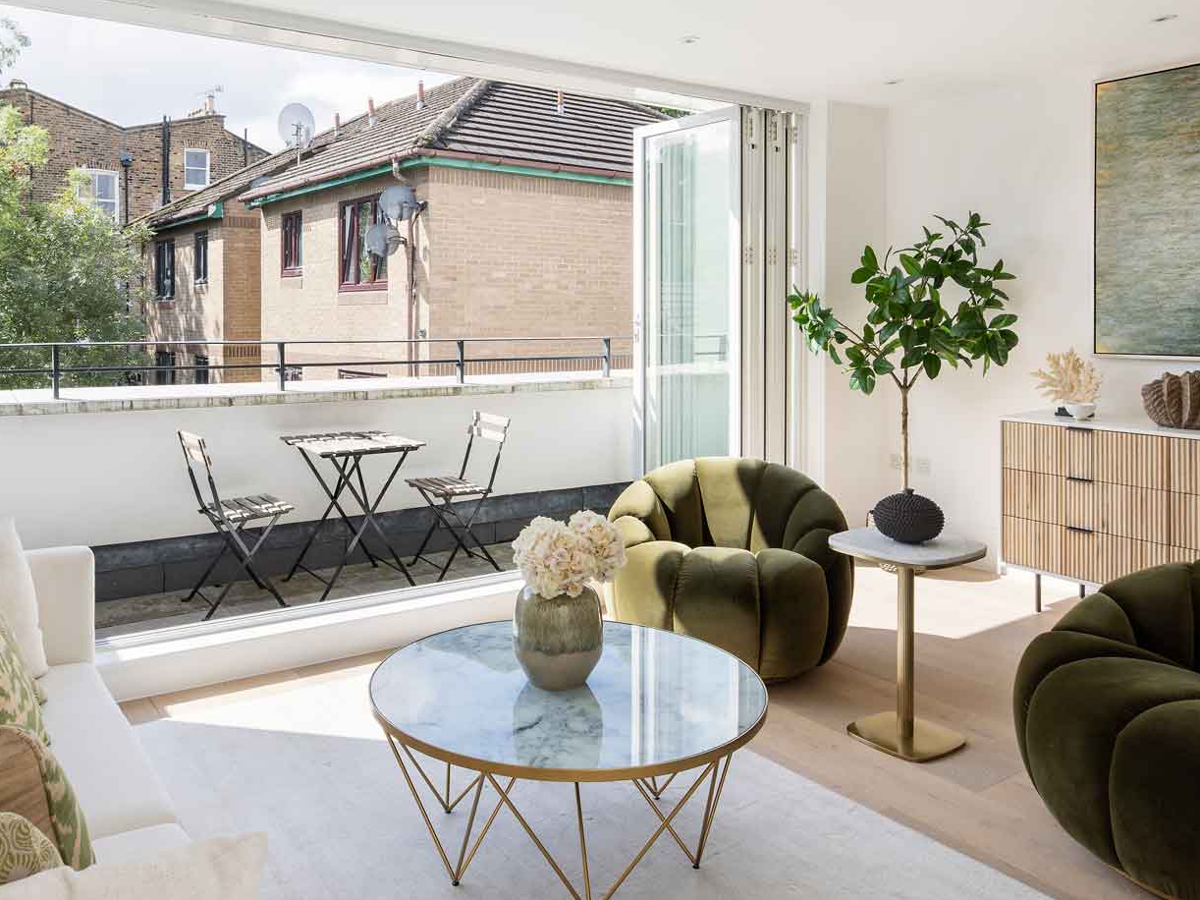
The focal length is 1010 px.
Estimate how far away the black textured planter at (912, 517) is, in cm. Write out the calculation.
Endpoints: (871, 517), (944, 517)
True size: about 22.2 cm
Apparent size = 944 - 871 = 73 px
Depth = focal length * true size / apparent size = 1010 * 22.2 / 73 = 307.2 cm
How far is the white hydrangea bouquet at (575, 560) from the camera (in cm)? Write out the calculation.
Endpoints: (512, 553), (625, 553)
True size: about 27.4 cm
Apparent size = 625 - 512 = 113 px
Depth = focal length * true size / apparent size = 1010 * 27.4 / 113 = 244.9 cm
